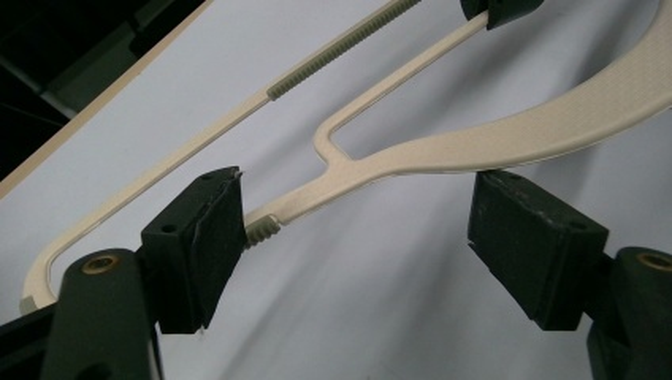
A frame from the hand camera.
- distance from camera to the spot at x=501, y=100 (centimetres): 18.1
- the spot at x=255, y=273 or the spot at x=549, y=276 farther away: spot at x=255, y=273
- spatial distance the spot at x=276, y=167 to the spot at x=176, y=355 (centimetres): 11.3
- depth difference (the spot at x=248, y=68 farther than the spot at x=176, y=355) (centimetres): 13.0
